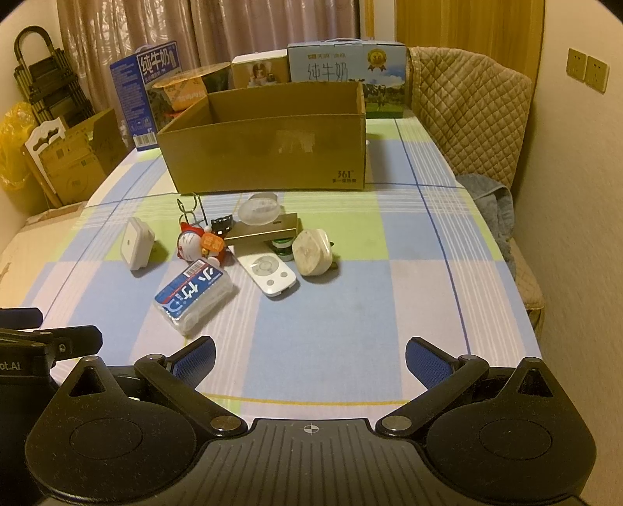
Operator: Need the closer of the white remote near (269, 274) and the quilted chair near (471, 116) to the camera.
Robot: The white remote.
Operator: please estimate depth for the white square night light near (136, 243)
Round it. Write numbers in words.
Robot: Thirty-four centimetres.
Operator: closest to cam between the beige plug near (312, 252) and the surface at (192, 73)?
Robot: The beige plug near (312, 252).
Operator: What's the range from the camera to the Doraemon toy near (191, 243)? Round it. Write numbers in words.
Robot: Thirty-four centimetres.
